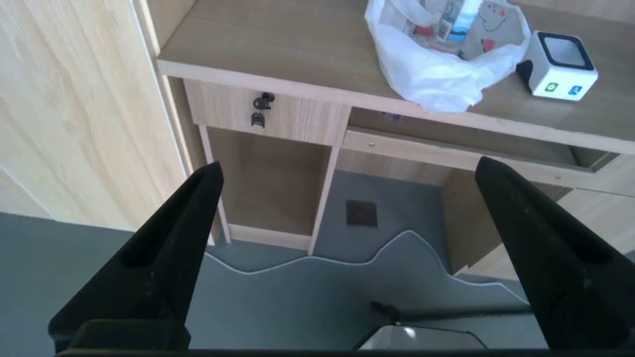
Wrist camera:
Q1. Is it more than 2000 mm from the camera to the spot at pixel (332, 197)?
A1. nope

Q2. From the camera's point of view, is the spot at pixel (47, 37) more than 350 mm away?
A2. yep

Q3. Taking the spot at pixel (129, 299) as the closer one, how much farther is the spot at pixel (540, 105)?
A3. about 505 mm

